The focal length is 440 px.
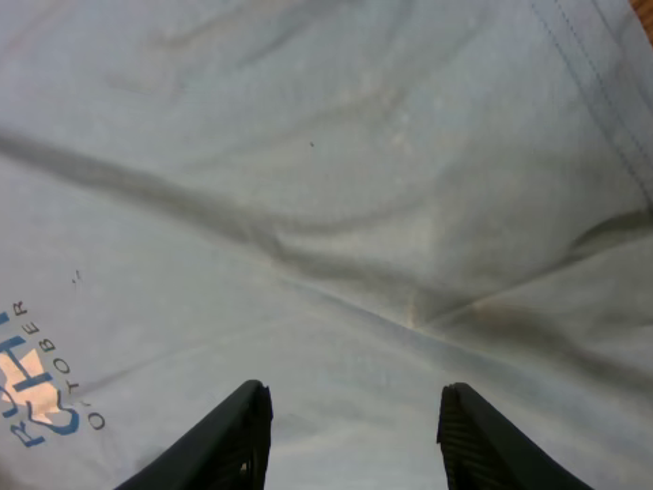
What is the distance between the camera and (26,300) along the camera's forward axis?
0.329m

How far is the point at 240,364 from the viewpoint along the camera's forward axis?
270 millimetres

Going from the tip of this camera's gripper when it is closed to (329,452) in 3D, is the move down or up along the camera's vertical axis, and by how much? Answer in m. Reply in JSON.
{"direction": "down", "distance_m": 0.091}

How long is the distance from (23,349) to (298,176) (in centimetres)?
28.4

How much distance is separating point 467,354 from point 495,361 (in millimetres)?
13

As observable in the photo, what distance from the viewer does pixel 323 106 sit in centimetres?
19.5

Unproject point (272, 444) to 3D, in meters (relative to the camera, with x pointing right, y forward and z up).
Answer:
(-0.034, 0.282, -0.126)

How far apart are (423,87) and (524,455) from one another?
0.149 metres

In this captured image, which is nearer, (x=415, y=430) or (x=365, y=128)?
(x=365, y=128)

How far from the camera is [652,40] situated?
0.143 metres

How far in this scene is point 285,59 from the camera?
0.194 metres

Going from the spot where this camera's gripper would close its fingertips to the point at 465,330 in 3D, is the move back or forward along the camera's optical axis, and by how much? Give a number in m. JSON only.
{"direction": "forward", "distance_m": 0.110}

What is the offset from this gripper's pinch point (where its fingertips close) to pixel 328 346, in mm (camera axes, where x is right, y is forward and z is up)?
(-4, 145, -20)

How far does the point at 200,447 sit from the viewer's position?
0.066 meters

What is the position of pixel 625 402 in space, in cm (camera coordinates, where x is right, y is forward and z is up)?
(13.3, 18.7, -7.0)

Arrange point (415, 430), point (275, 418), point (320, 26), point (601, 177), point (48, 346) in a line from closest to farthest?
point (601, 177) → point (320, 26) → point (415, 430) → point (275, 418) → point (48, 346)

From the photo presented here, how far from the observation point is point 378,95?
0.603ft

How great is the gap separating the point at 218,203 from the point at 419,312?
117 mm

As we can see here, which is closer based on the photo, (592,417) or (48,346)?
(592,417)

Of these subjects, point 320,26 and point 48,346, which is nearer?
point 320,26

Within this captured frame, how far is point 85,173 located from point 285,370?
163 mm

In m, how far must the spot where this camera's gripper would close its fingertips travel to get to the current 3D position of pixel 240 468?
0.027

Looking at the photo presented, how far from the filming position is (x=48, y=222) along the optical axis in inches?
11.44

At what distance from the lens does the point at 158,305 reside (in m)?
0.279

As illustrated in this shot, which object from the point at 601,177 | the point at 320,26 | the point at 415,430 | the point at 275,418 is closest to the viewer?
the point at 601,177

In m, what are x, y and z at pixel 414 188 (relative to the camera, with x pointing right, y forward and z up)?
(0.039, 0.191, 0.025)
